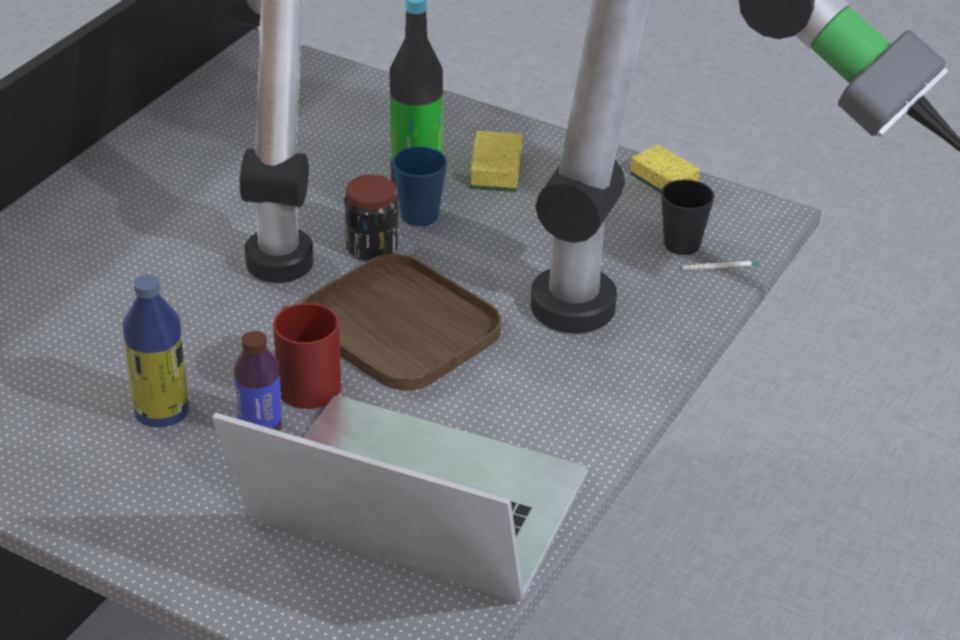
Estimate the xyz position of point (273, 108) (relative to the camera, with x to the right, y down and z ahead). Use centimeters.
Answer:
(-27.1, -27.7, 235.9)

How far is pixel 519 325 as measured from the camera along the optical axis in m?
2.407

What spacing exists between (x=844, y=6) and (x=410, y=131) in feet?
2.378

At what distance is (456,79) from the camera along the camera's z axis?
462.2 cm

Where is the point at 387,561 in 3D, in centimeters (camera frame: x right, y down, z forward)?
(-10.6, 27.6, 206.0)

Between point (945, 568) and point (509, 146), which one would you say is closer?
point (509, 146)

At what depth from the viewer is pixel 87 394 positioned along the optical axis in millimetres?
2280

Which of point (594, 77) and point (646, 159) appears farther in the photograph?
point (646, 159)

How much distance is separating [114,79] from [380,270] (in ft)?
1.835

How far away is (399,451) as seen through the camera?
219.1cm

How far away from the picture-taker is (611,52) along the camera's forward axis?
2.140m

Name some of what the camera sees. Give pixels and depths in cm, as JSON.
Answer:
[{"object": "pen", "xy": [719, 265], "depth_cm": 251.1}, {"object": "sponge", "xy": [496, 161], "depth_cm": 265.2}]

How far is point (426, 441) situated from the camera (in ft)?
7.237

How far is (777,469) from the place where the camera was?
11.487 ft

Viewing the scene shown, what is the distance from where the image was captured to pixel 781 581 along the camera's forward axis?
326.9 centimetres

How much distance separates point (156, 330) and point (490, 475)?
1.427 ft

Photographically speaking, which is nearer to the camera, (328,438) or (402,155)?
(328,438)

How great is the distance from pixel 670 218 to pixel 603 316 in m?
0.202
